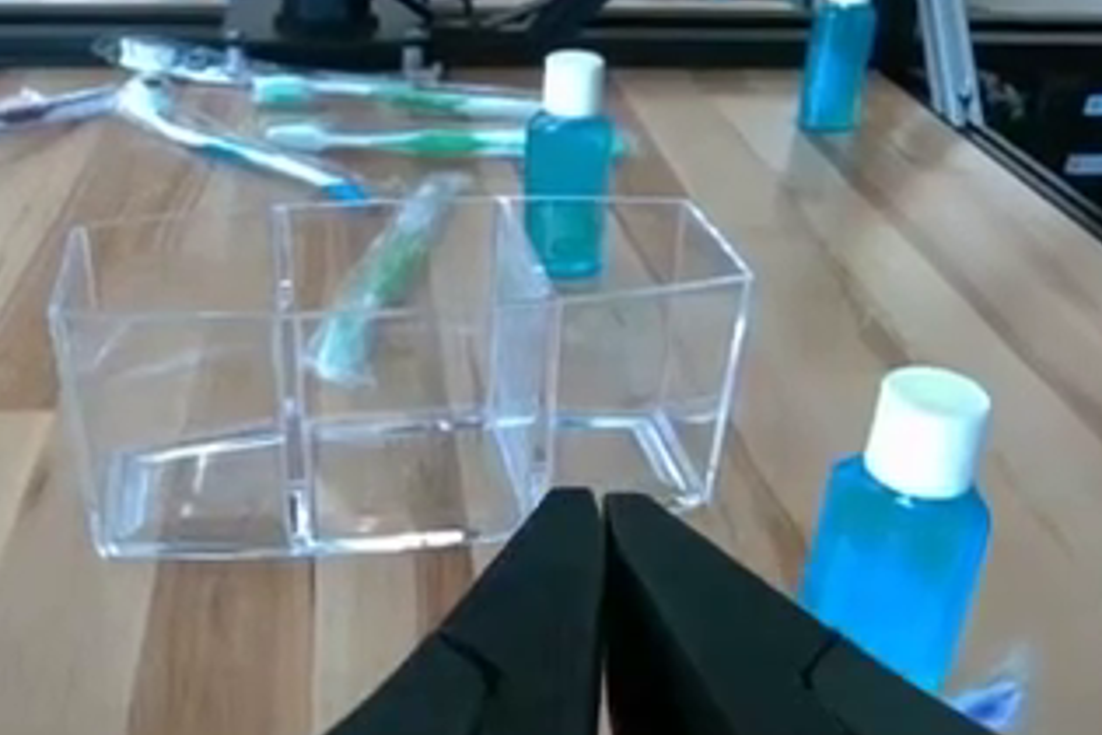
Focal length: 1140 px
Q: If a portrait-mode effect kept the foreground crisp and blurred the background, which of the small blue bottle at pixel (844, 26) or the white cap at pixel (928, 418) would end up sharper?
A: The white cap.
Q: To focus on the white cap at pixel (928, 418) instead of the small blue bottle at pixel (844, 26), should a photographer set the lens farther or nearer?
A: Nearer.
